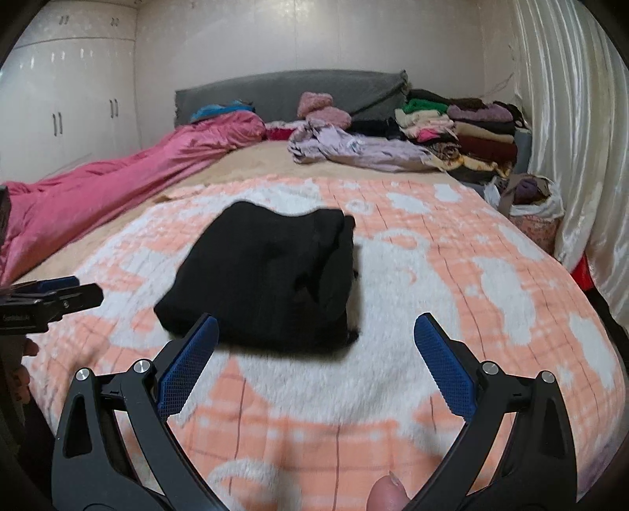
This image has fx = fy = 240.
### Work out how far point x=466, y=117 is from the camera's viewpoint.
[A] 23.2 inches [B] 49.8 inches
B

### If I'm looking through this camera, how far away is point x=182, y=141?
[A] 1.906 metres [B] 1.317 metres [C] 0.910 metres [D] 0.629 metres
C

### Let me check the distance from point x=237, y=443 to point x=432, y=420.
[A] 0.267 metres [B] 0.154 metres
B

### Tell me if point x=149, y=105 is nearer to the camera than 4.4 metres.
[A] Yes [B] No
A

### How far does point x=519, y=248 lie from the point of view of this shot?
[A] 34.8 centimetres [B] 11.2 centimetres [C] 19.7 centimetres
A

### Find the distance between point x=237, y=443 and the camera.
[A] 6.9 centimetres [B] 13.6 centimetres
B

